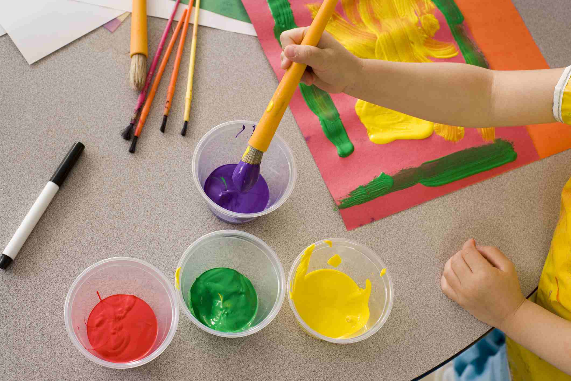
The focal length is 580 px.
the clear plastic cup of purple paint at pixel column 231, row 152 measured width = 4 inches.
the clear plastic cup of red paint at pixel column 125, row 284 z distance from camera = 21 inches.
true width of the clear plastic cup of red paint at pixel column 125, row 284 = 4 inches.
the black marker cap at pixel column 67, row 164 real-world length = 2 inches.
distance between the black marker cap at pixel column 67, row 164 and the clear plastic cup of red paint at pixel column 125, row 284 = 5 inches.
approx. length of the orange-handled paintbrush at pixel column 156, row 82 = 6 inches.
